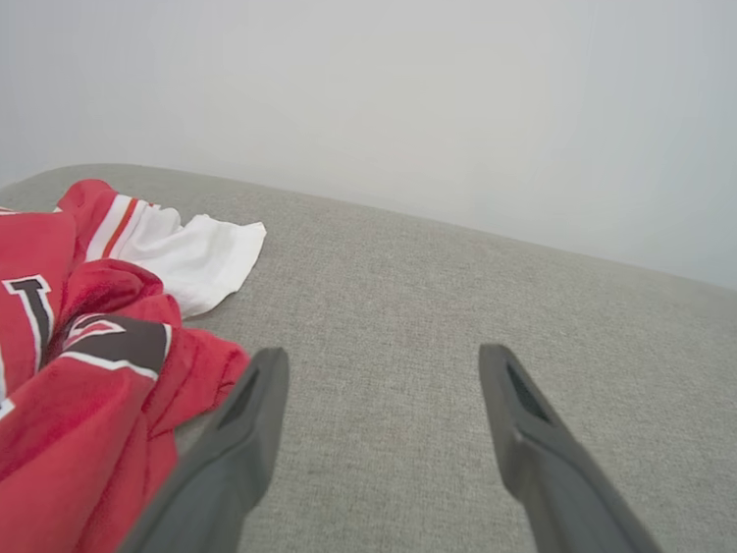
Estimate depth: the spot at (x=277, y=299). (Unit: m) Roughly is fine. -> The camera is 0.31 m from the spot at (x=277, y=299).
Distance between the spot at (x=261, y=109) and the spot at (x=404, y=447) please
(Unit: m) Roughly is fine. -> 0.49 m
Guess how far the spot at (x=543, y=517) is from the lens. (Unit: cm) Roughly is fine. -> That's 7 cm.
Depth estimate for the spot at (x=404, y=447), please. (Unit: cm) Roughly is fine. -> I'd estimate 23 cm.
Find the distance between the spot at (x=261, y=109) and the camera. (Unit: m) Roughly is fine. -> Its depth is about 0.60 m.
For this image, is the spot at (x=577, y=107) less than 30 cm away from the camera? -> No
